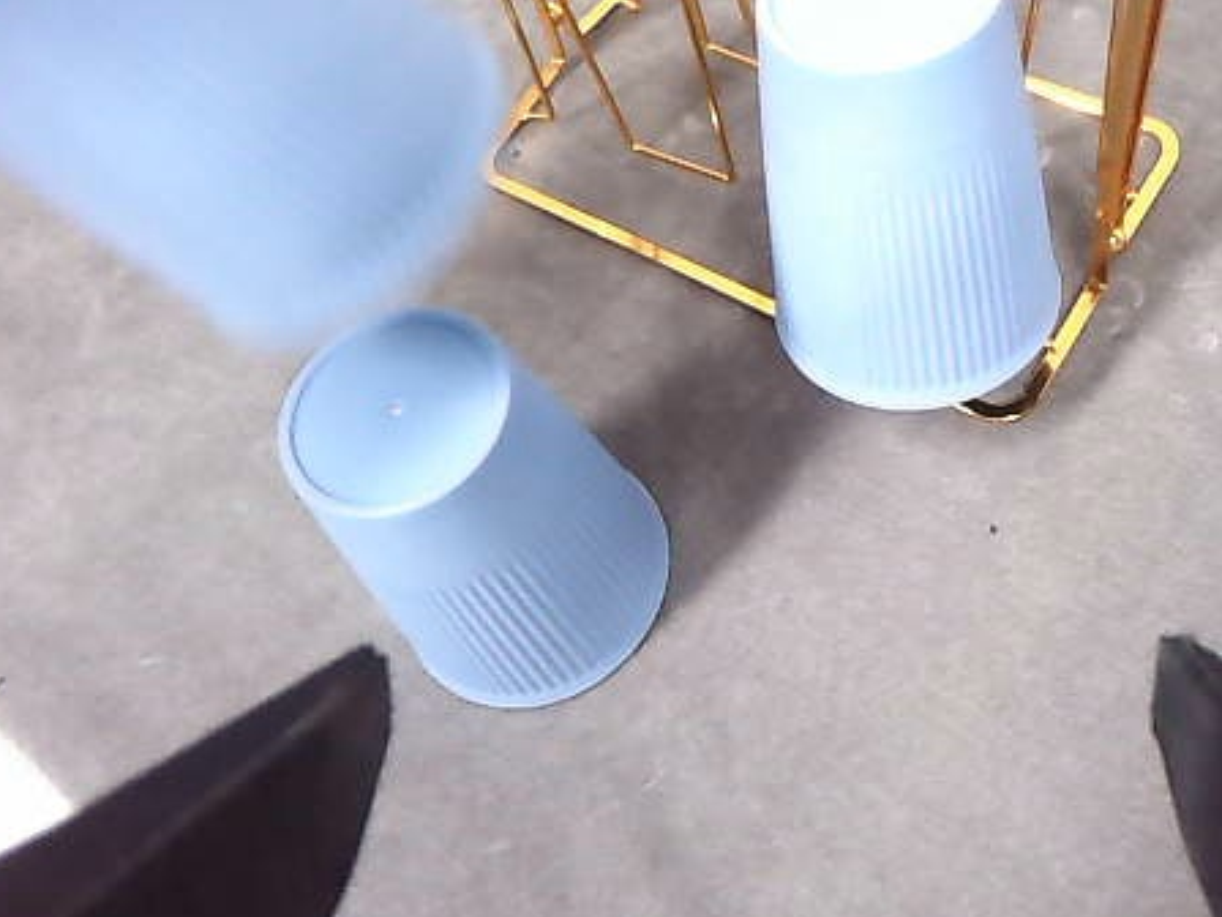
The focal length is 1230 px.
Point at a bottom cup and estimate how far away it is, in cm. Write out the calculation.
Position in the image: (475, 508)
Edges: (367, 586), (584, 425)
Size in the image = √((584 - 367)² + (586 - 425)²) = 270 px
True size ≈ 6.6 cm
Distance from the camera = focal length × true size / size in the image = 1230 × 6.6 / 270 = 30.1 cm
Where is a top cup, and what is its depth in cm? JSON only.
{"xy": [909, 156], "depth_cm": 27.8}
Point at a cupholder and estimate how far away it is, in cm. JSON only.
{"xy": [642, 249], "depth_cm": 43.3}
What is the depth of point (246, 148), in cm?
20.1
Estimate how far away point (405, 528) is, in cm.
28.1
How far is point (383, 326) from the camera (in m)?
0.300
